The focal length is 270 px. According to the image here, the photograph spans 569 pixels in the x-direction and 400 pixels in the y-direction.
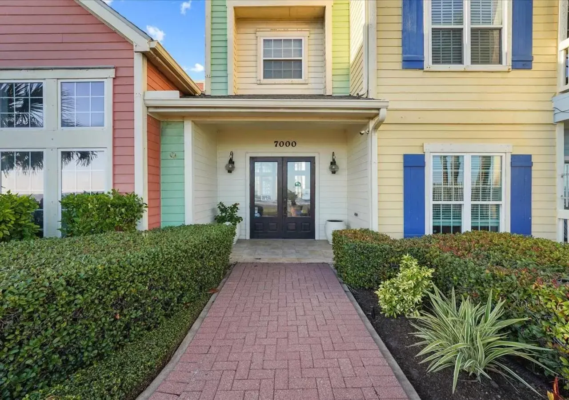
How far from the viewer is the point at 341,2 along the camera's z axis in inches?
277

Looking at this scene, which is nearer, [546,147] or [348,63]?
[546,147]

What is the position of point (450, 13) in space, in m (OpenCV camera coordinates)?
(3.26, -3.67, 5.26)

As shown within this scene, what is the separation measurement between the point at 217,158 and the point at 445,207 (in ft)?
18.1

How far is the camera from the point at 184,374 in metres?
2.23

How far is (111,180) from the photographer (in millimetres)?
4785

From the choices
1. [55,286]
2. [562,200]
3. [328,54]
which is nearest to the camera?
[55,286]

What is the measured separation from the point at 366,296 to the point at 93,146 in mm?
5198

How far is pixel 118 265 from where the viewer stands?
2.46m

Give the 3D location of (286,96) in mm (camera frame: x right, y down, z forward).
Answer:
(61, -2593, 6688)

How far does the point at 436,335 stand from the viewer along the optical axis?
94.8 inches

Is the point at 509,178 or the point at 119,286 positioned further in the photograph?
the point at 509,178

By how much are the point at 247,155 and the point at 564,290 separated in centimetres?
645

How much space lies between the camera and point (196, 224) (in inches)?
197

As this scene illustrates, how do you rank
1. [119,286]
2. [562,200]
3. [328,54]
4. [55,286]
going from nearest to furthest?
[55,286], [119,286], [562,200], [328,54]

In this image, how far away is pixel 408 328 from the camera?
2887 millimetres

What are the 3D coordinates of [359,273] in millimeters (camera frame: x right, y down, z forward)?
(1089, 1063, 3893)

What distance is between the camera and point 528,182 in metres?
5.29

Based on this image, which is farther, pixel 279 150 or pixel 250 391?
pixel 279 150

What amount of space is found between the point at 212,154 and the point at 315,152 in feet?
8.94

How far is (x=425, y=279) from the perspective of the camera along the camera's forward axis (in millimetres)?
3086

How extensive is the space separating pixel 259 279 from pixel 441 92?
5.01 metres

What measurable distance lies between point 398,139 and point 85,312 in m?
5.46
